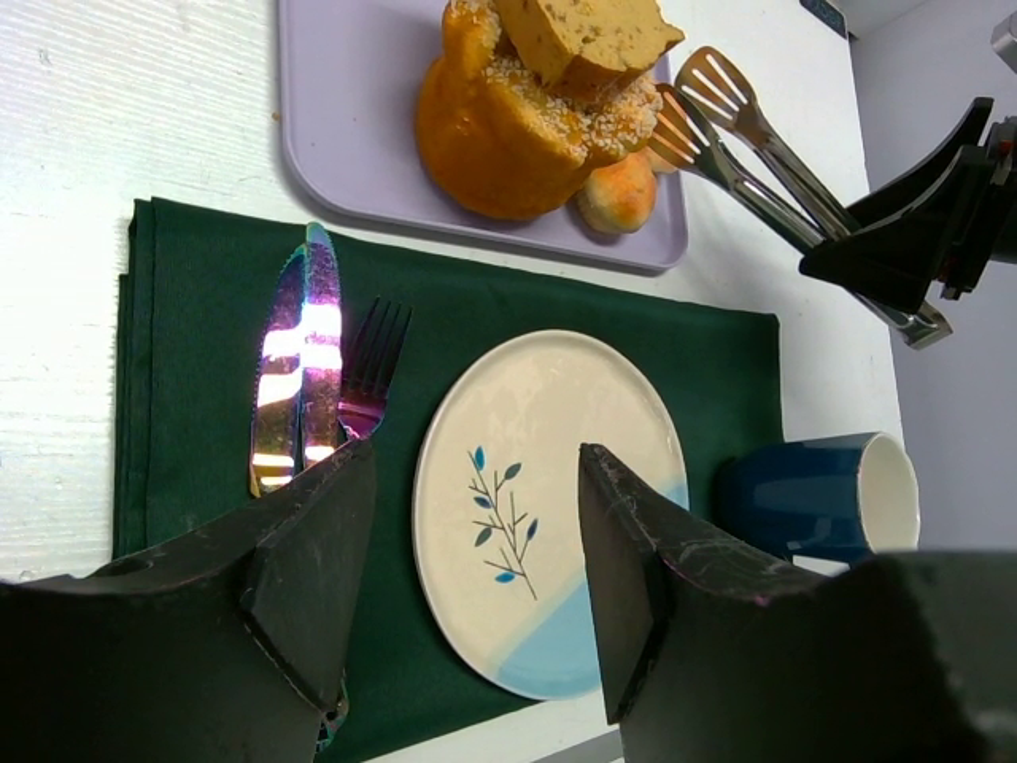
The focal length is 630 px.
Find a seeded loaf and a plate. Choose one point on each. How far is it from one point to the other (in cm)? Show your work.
Seeded loaf: pixel (506, 147), depth ≈ 31.2 cm
Plate: pixel (496, 504), depth ≈ 34.0 cm
Difference in the image plane ≈ 18.4 cm
Depth difference = 34.0 − 31.2 = 2.8 cm
Total distance = √(difference in the image plane² + depth difference²) = √(18.4² + 2.8²) = 18.6 cm
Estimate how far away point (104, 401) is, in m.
0.253
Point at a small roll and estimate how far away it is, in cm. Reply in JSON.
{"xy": [615, 199], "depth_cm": 40.1}
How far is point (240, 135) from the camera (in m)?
0.302
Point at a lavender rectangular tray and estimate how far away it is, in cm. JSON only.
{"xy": [358, 56], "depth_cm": 34.4}
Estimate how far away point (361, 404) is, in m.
0.303
